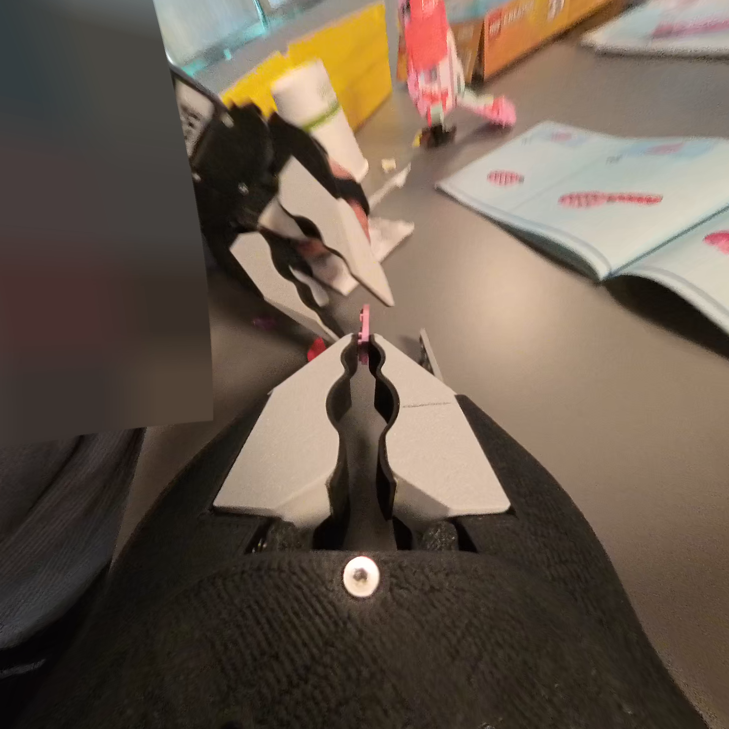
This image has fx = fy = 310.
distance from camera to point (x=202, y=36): 2.096 m
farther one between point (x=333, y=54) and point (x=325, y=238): point (x=333, y=54)
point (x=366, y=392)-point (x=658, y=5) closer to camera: point (x=366, y=392)
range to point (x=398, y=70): 0.523 m
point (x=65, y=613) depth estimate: 0.282 m
